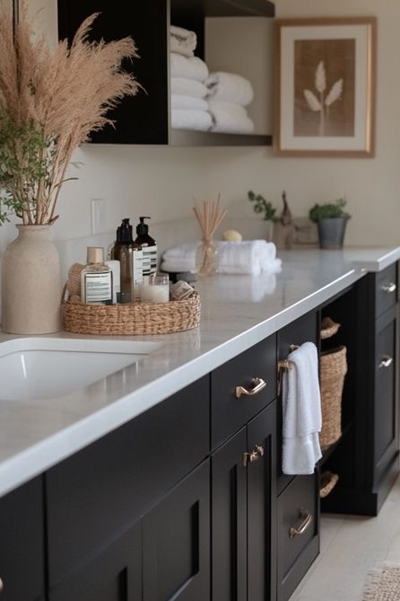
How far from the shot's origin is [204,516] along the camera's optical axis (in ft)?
7.93

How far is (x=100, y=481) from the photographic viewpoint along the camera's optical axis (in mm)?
1850

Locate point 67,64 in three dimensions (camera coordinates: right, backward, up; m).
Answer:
(-0.30, -2.56, 0.54)

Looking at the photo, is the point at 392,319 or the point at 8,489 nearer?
the point at 8,489

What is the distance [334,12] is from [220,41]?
49cm

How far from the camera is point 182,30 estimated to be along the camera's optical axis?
3621mm

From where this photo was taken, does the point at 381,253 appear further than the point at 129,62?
Yes

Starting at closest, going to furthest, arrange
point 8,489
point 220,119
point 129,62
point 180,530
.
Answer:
point 8,489 < point 180,530 < point 129,62 < point 220,119

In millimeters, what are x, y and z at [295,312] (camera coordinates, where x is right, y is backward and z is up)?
(257, -3060, -31)

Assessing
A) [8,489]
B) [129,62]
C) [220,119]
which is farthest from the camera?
[220,119]

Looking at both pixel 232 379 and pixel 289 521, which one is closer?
pixel 232 379

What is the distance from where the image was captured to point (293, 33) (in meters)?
4.49

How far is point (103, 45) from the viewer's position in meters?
2.87

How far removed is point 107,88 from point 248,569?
1.21m

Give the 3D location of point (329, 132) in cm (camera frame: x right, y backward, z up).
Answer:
(52, -453, 67)

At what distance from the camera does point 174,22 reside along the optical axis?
14.1 feet

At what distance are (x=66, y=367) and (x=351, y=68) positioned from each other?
2369 mm

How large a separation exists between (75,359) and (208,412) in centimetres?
33

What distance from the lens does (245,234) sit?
15.3ft

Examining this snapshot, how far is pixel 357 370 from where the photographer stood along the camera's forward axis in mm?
4035

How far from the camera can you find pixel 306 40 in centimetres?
449

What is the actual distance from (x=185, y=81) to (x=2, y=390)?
4.84ft

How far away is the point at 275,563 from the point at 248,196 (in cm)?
192
